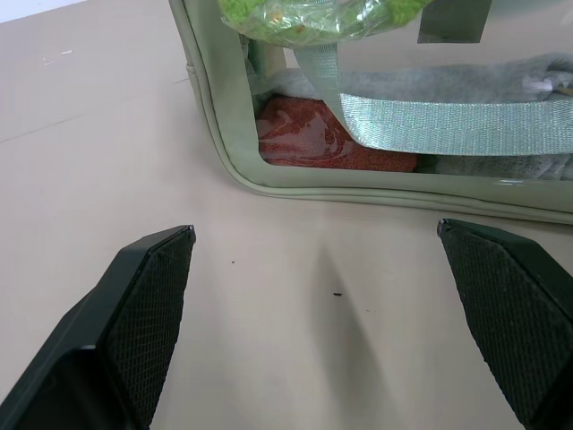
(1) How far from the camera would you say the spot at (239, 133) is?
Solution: Approx. 181 millimetres.
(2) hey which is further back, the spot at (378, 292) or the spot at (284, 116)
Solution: The spot at (284, 116).
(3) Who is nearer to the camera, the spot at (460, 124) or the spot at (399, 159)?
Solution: The spot at (460, 124).
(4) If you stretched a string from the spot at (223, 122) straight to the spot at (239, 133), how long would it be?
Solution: Approx. 10 millimetres.
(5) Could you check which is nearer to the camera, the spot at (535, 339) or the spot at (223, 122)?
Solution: The spot at (535, 339).
